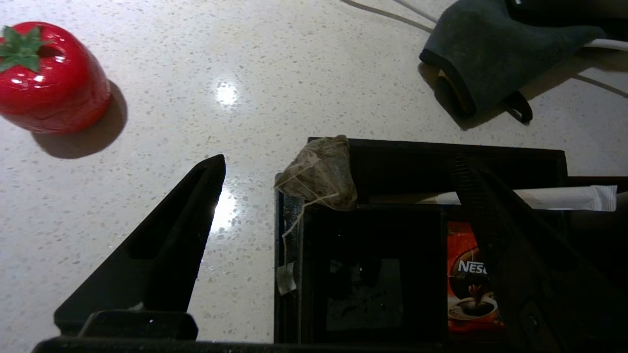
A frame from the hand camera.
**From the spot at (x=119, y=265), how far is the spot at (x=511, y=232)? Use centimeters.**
9.9cm.

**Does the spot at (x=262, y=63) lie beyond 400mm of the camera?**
Nope.

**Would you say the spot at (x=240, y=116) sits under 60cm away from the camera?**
Yep.

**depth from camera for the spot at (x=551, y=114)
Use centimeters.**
32.2cm.

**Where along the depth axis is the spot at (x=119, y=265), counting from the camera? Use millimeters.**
73mm.

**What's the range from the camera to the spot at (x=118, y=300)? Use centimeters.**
6.5cm.

